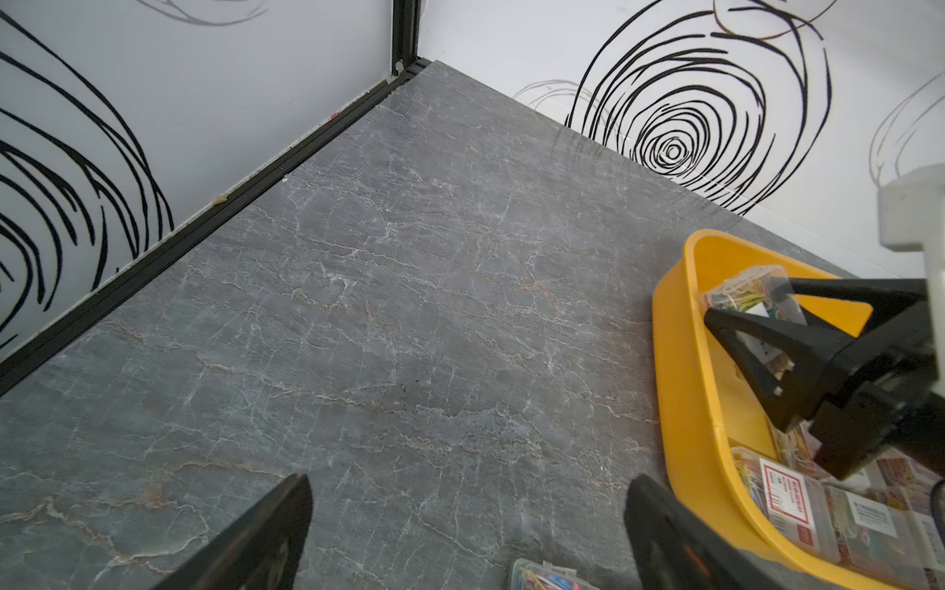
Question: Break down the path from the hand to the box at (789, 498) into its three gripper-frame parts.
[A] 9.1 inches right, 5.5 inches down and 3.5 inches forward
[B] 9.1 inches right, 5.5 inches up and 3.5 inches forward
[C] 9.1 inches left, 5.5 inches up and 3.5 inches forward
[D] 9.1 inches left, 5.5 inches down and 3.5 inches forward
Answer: A

